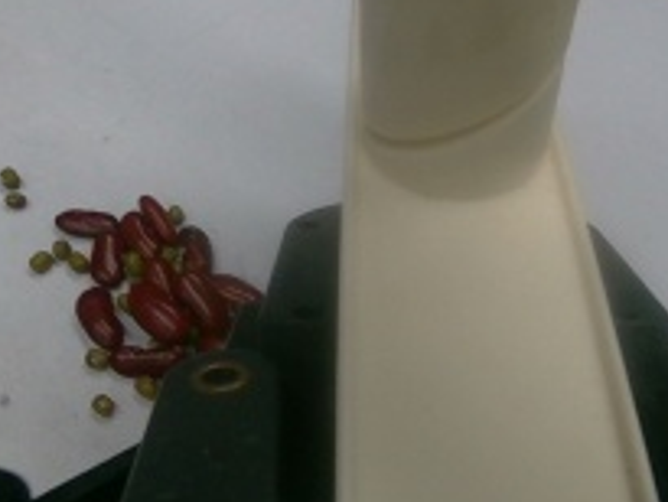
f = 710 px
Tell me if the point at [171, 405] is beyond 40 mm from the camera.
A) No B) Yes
B
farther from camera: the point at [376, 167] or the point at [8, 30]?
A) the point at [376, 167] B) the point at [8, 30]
B
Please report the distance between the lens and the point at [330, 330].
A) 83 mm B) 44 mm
A
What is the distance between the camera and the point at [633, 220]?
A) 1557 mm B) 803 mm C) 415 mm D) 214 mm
D
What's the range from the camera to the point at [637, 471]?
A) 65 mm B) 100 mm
A
